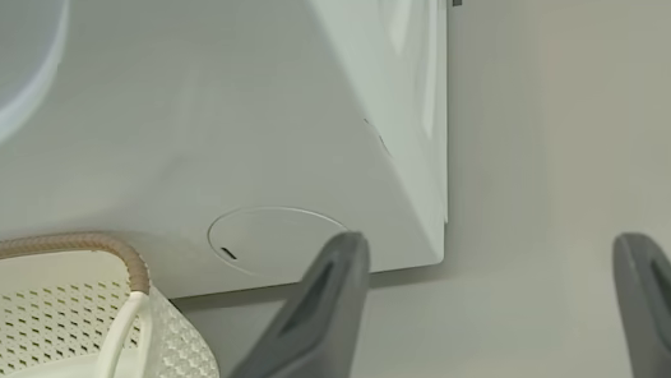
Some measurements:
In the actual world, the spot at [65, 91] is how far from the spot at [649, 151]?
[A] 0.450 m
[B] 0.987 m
A
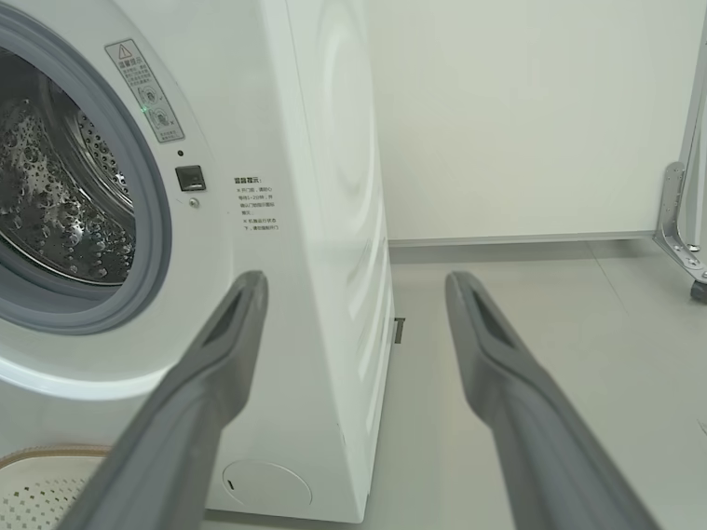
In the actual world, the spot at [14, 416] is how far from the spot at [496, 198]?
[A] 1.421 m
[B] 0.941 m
B
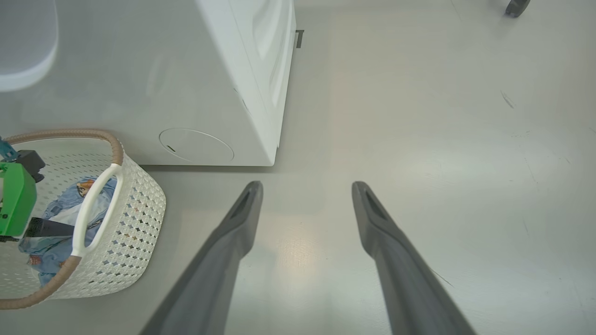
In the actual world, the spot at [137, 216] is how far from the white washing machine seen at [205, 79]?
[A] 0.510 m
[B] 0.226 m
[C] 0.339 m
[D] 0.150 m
B
